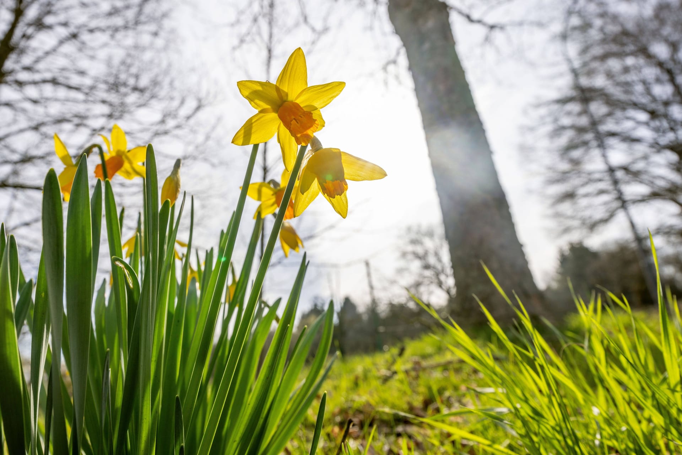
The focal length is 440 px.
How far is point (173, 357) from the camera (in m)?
0.27
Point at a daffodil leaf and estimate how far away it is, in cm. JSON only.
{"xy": [115, 270], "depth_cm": 25.4}
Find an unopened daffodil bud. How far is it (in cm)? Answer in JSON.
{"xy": [172, 184], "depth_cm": 30.6}
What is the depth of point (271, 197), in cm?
32.6
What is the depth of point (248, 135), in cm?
25.2
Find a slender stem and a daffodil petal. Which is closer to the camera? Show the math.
Slender stem: at (276, 227), depth: about 21.1 cm
Daffodil petal: at (294, 75), depth: about 25.2 cm
Compare the depths: 21.1 < 25.2
Closer: slender stem
